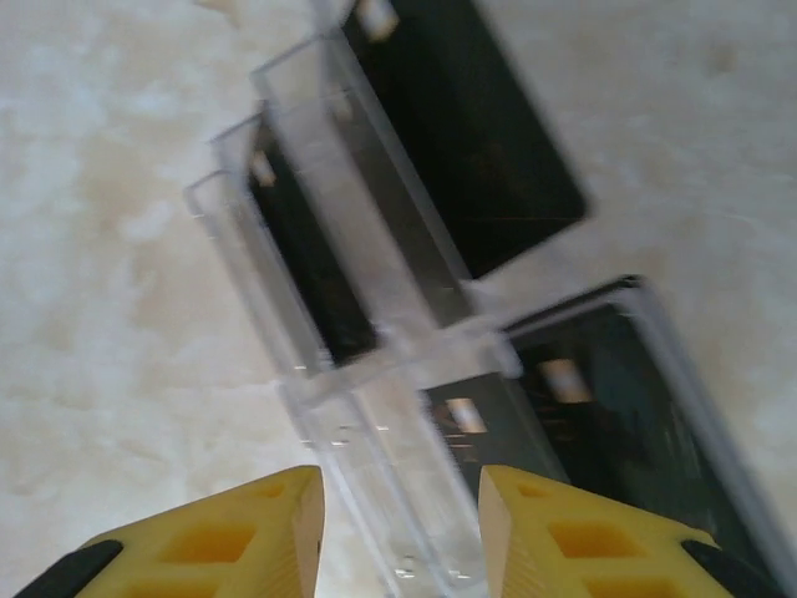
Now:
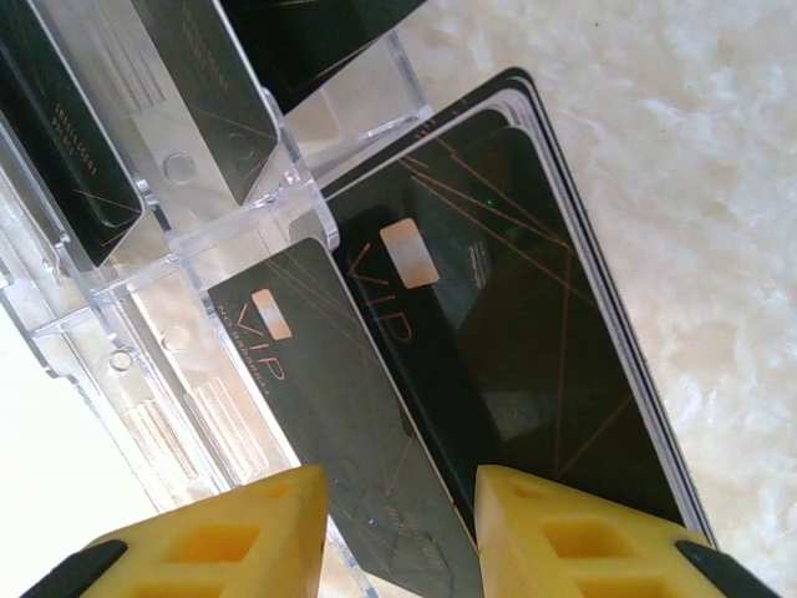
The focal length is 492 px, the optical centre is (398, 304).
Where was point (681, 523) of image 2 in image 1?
on the gripper
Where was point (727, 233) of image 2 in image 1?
out of view
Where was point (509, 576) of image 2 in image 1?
on the gripper
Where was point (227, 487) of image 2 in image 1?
[421, 541]
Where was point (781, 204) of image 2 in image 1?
out of view
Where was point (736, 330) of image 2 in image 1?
out of view
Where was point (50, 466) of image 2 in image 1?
hidden
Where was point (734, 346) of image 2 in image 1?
out of view
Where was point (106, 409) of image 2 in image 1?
[336, 471]
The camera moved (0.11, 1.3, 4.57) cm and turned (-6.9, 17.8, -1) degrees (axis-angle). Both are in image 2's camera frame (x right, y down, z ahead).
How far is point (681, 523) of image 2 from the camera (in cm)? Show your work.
Match in image 1: it moves with the camera, so can't triangulate
Depth ≈ 6.7 cm
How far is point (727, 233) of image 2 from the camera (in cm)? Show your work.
Match in image 1: out of view, so can't triangulate
Depth ≈ 21.4 cm
